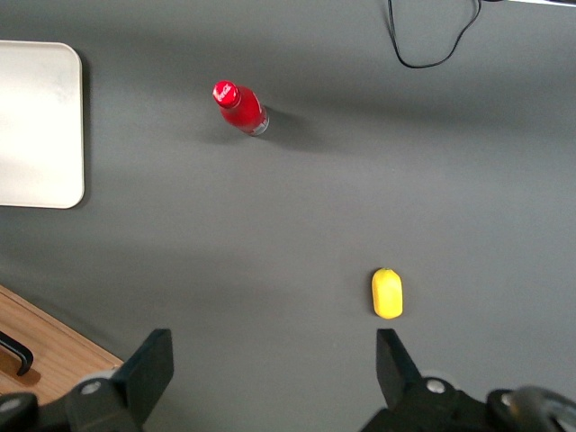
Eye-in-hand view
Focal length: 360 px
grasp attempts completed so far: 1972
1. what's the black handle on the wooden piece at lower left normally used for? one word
Pulling
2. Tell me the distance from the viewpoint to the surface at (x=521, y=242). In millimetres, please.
I'd estimate 591 millimetres.
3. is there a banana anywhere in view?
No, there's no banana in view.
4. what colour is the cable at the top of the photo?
The cable is black.
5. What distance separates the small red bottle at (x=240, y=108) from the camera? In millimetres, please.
Roughly 419 millimetres.
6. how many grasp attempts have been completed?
1972 grasp attempts
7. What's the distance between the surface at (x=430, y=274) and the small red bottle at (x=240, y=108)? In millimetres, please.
~411 millimetres
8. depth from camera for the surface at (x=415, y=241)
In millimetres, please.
Around 591 millimetres.
